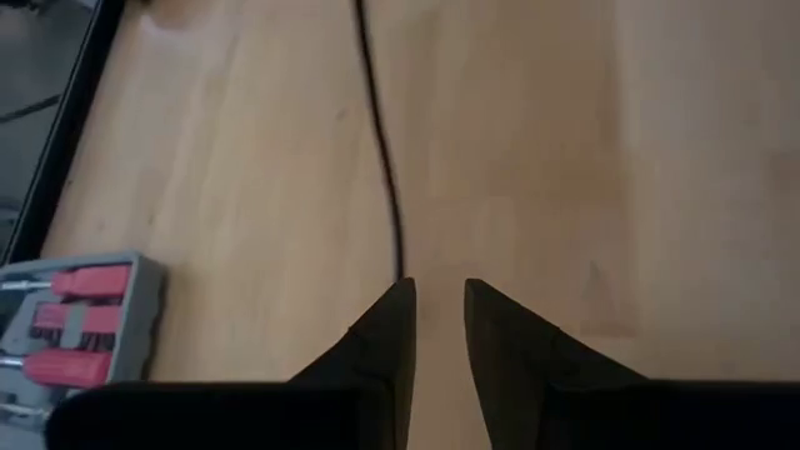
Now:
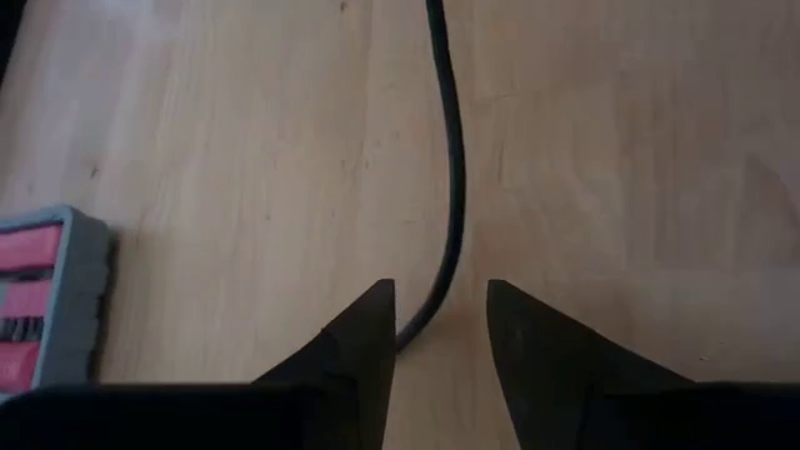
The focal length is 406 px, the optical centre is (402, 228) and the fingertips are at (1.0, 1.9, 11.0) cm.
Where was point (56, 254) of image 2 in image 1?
[126, 287]
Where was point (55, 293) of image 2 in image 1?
[125, 315]
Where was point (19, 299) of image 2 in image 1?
[95, 319]
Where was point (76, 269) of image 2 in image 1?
[140, 299]
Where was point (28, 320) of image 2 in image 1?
[99, 335]
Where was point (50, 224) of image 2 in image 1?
[122, 264]
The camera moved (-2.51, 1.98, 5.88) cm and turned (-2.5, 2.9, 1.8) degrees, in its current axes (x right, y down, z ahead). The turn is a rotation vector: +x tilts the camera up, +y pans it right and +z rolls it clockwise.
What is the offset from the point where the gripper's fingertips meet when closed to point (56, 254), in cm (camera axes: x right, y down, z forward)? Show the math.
Same point in image 1: (126, 287)
Lens distortion: small
Without the rotation = (126, 287) rotated by (2.5, -2.9, -1.8) degrees = (98, 280)
Shift in x = 98 - 56 = 42 px
Pixels from centre = 98 - 402 = -304 px
Depth = (focal length × move right - pixels from centre × move ahead) / shift = (406 × (-2.51) - (-304) × 5.88) / 42 = (-1019.06 - (-1787.52)) / 42 = 768.46 / 42 = 18.3 cm
Right of the camera ≈ -15.8 cm
Down from the camera ≈ 1.2 cm
Offset = (right, down, depth) - fingertips = (-15.8, 1.2, 18.3) - (1.0, 1.9, 11.0) = (-16.8, -0.7, 7.3) cm
Between the fingers? no
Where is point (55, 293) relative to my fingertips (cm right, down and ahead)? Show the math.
Same point in image 1: (125, 315)
Lens distortion: small
Without the rotation = (125, 315) rotated by (2.5, -2.9, -1.8) degrees = (99, 309)
Shift in x = 99 - 55 = 44 px
Pixels from centre = 99 - 402 = -303 px
Depth = (focal length × move right - pixels from centre × move ahead) / shift = (406 × (-2.51) - (-303) × 5.88) / 44 = (-1019.06 - (-1781.64)) / 44 = 762.58 / 44 = 17.3 cm
Right of the camera ≈ -15.0 cm
Down from the camera ≈ 2.8 cm
Offset = (right, down, depth) - fingertips = (-15.0, 2.8, 17.3) - (1.0, 1.9, 11.0) = (-16.0, 0.9, 6.3) cm
Between the fingers? no
